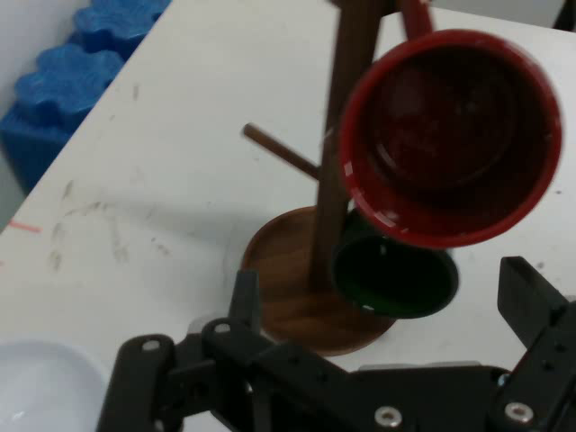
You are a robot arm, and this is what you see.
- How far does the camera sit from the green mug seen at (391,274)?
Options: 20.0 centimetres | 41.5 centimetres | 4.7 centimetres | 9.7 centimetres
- 41.5 centimetres
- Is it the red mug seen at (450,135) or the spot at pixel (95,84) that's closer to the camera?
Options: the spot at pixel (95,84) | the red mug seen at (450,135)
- the red mug seen at (450,135)
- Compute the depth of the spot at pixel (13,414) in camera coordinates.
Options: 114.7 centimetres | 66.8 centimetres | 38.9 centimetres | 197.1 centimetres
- 38.9 centimetres
